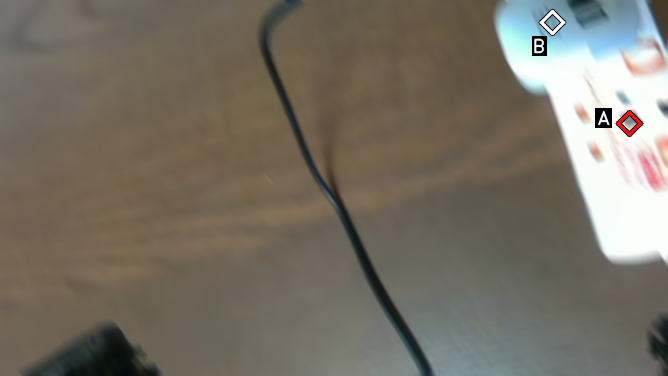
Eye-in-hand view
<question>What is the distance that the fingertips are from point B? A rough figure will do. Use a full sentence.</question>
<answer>The gap from the gripper tips to point B is around 9 inches.</answer>
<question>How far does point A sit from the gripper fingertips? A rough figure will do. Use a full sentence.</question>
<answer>The separation between the fingertips and point A measures 9 inches.</answer>
